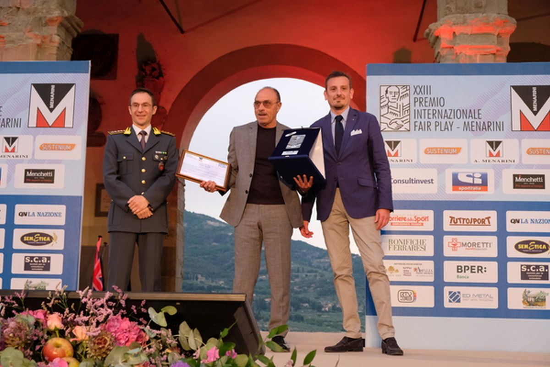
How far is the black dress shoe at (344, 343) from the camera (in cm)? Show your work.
Opposite edges: (324, 347), (364, 346)
Actual size across the line of sight ≈ 25.7 cm
Size in the image = √((364 − 324)² + (347 − 346)²) = 40 px
Focal length ≈ 780 px
Distance from the camera = focal length × actual size / size in the image = 780 × 25.7 / 40 = 501.1 cm
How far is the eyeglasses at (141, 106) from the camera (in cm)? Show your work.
Opposite edges: (130, 105), (155, 106)
Actual size across the line of sight ≈ 17.2 cm
Size in the image = √((155 − 130)² + (106 − 105)²) = 25 px
Distance from the camera = focal length × actual size / size in the image = 780 × 17.2 / 25 = 536.6 cm
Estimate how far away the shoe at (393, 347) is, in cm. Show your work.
Opposite edges: (381, 351), (403, 351)
Actual size across the line of sight ≈ 13.7 cm
Size in the image = 403 − 381 = 22 px
Distance from the camera = focal length × actual size / size in the image = 780 × 13.7 / 22 = 485.7 cm
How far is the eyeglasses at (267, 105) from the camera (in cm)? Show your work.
Opposite edges: (253, 104), (280, 105)
Actual size across the line of sight ≈ 18.3 cm
Size in the image = √((280 − 253)² + (105 − 104)²) = 27 px
Distance from the camera = focal length × actual size / size in the image = 780 × 18.3 / 27 = 528.7 cm
